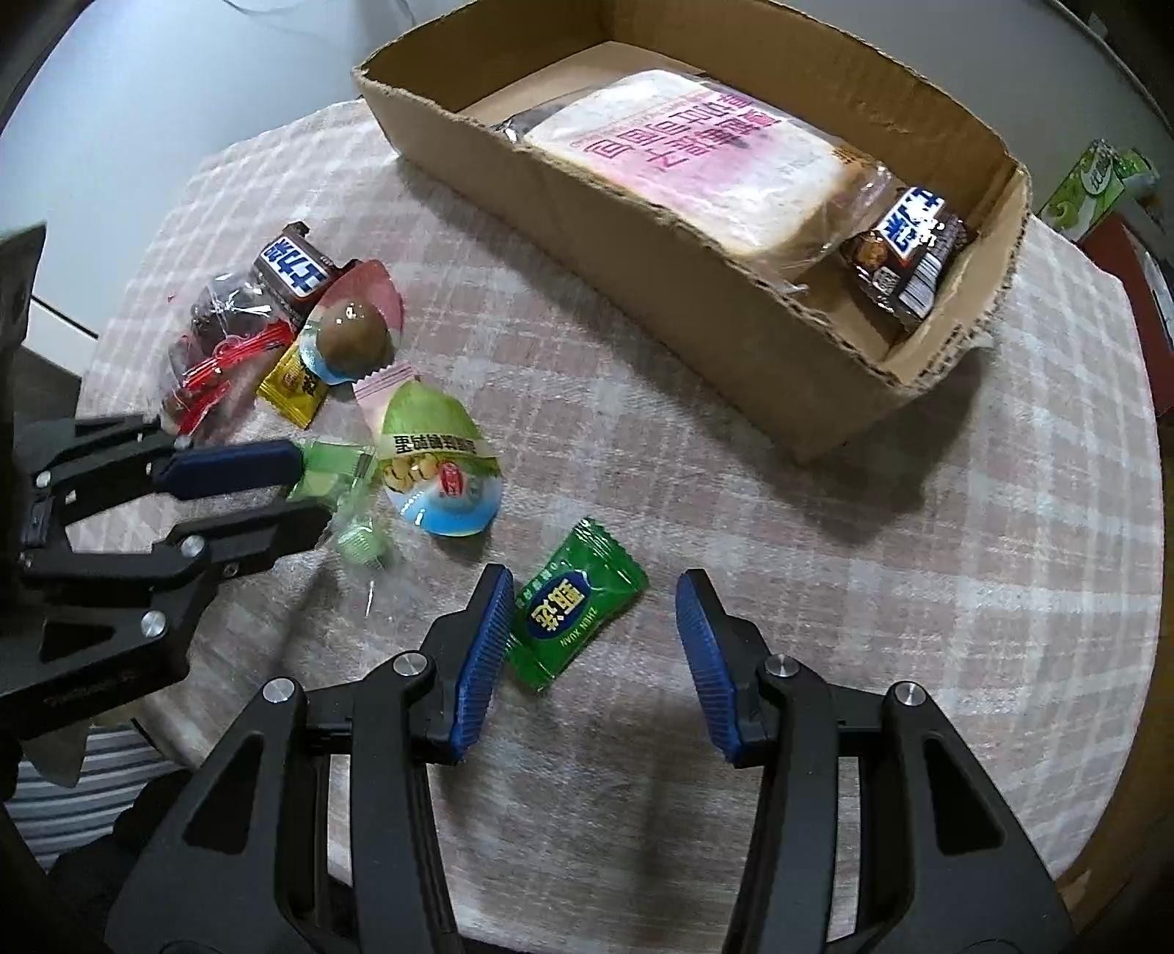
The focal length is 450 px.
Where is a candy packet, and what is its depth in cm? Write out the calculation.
Pixel: (577, 606)
Edge pixels: (534, 576), (595, 637)
Size in pixels = √((595 - 534)² + (637 - 576)²) = 86 px
True size ≈ 2.4 cm
Distance = focal length × true size / size in pixels = 450 × 2.4 / 86 = 12.6 cm
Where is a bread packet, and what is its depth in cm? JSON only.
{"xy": [683, 155], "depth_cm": 10.8}
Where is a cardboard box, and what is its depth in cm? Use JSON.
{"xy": [661, 294], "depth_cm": 11.0}
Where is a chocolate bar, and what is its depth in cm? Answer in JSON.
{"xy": [907, 246], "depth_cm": 11.4}
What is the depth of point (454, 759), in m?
0.062
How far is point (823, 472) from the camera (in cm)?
12.8
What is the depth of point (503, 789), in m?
0.112
